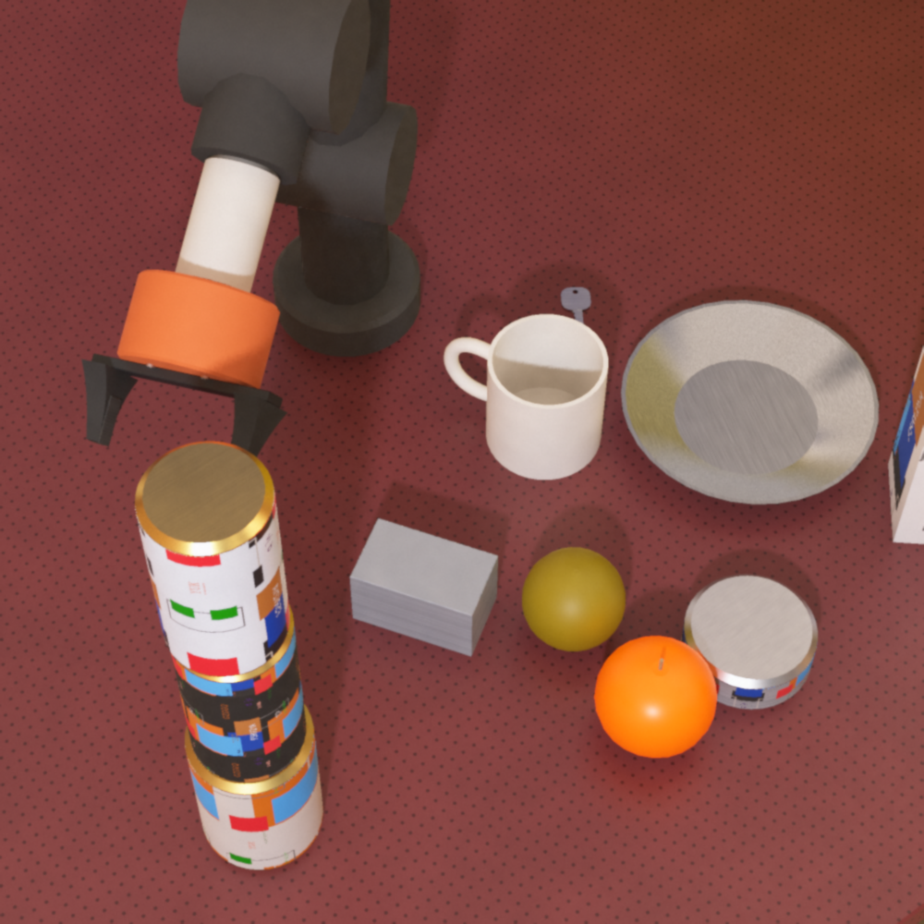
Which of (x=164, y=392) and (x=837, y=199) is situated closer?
(x=164, y=392)

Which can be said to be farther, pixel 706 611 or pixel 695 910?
pixel 706 611

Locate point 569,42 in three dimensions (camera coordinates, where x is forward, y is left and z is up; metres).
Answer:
(1.653, -0.088, 0.341)

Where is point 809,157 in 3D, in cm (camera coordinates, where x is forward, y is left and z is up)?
(157.8, -27.1, 23.7)

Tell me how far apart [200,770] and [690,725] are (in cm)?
29.9

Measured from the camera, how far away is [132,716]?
50.75 inches

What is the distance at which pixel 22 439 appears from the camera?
4.647 ft

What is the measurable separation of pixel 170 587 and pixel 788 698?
1.574 feet

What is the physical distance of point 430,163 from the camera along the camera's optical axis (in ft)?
5.161

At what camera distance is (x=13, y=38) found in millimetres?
1653

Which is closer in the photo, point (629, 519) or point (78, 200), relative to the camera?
point (629, 519)

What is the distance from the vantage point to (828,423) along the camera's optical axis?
55.84 inches

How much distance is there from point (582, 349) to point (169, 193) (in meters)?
0.371

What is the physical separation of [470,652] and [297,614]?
4.67 inches

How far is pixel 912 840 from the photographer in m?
1.241

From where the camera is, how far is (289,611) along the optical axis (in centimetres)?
106.7

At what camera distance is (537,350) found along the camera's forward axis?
1406 mm
